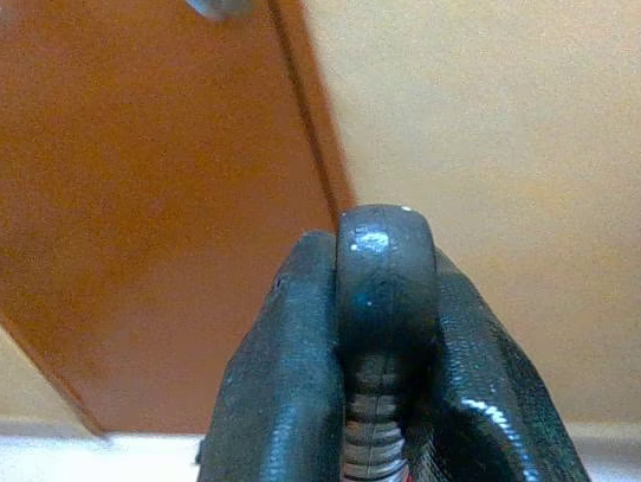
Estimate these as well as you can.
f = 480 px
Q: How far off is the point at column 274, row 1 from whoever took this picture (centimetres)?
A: Around 55.2 centimetres.
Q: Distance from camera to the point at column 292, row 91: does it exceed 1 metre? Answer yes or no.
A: No.
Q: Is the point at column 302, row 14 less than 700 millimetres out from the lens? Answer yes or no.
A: Yes.
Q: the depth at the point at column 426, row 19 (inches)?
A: Around 20.8 inches.
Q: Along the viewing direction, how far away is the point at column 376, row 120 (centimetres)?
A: Around 61.8 centimetres.
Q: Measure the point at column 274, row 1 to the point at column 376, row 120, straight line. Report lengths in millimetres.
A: Around 186 millimetres.
